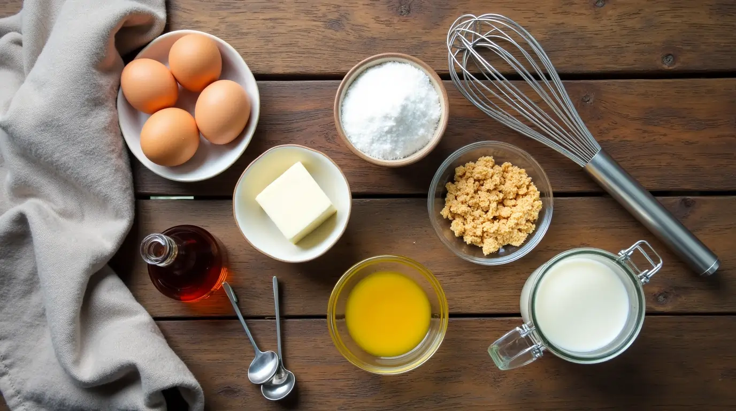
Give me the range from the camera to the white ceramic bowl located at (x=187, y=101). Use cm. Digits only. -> 52.4
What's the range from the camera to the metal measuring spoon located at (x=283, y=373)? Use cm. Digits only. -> 52.3
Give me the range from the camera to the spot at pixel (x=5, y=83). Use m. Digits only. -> 0.518
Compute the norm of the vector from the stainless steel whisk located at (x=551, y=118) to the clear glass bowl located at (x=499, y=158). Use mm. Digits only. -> 63
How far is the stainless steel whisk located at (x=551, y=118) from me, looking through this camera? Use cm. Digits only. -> 53.5
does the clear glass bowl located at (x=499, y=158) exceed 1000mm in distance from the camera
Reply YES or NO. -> NO
